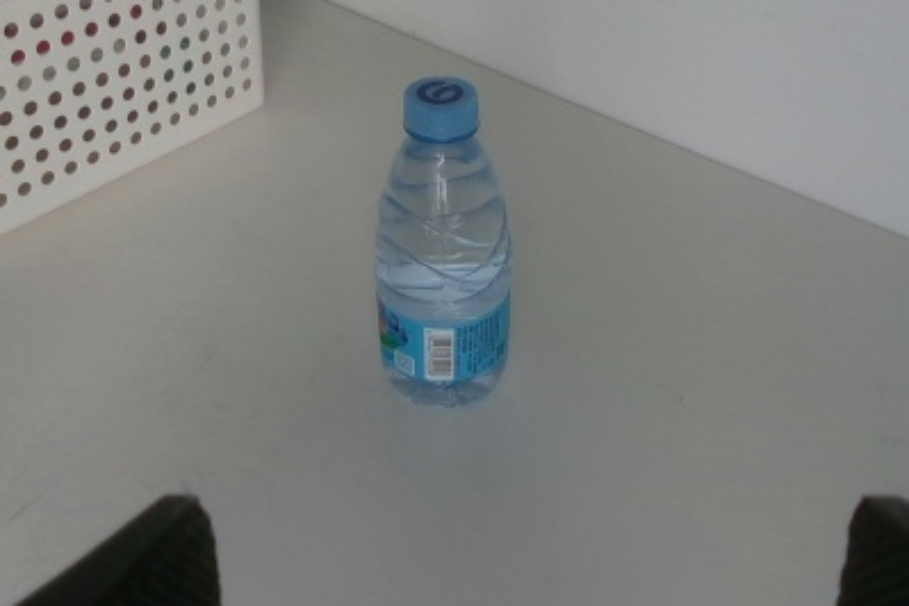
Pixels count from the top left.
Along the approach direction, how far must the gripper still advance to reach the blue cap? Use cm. ~32.5 centimetres
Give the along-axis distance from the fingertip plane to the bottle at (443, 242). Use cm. ~32.9 centimetres
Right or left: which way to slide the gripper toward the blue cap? left
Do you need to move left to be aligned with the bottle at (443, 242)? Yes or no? yes
